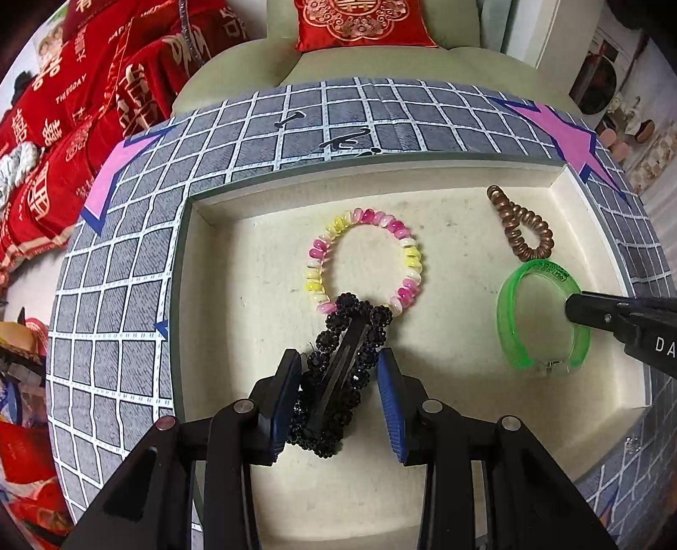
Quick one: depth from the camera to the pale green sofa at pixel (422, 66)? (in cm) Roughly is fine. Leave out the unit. 45
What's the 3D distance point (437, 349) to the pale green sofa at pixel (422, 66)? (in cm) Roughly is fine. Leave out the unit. 63
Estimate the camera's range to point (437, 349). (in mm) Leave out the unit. 128
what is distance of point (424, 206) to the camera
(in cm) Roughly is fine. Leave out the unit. 16
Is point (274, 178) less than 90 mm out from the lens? No.
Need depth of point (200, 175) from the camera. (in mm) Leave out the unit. 193
